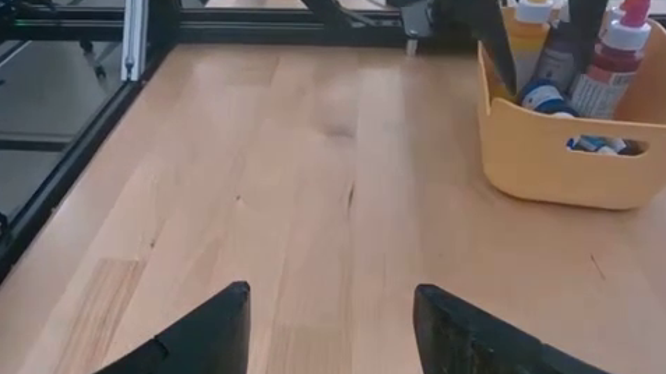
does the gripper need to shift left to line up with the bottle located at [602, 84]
no

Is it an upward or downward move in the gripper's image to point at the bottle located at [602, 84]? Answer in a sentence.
To line up on the bottle located at [602, 84], the camera view shows the gripper should go up.

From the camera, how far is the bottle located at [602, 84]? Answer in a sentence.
From the lens, the bottle located at [602, 84] is about 35.3 centimeters away.

